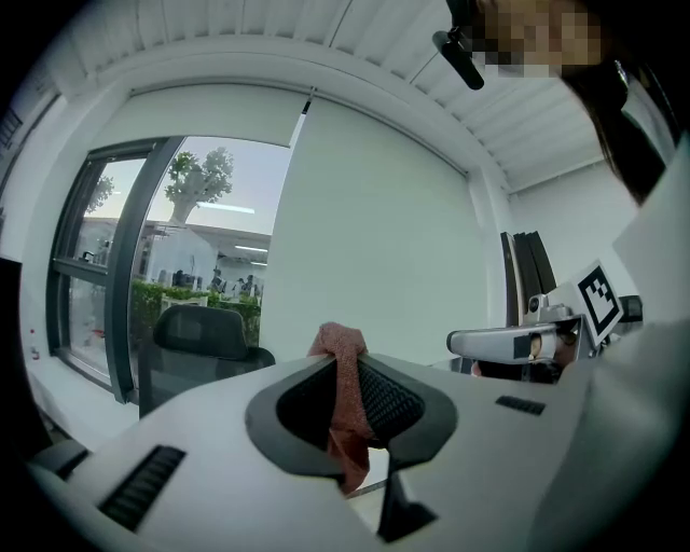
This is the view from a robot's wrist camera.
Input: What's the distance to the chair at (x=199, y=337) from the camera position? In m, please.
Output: 0.432 m.
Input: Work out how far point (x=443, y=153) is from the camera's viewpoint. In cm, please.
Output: 127.3 cm, roughly.
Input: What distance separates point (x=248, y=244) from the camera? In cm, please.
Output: I'd say 67.2 cm.
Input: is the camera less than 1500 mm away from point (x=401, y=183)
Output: Yes
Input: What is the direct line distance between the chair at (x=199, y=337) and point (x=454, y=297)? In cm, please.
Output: I'd say 142.1 cm.
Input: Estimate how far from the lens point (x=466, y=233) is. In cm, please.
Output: I'd estimate 119.5 cm.
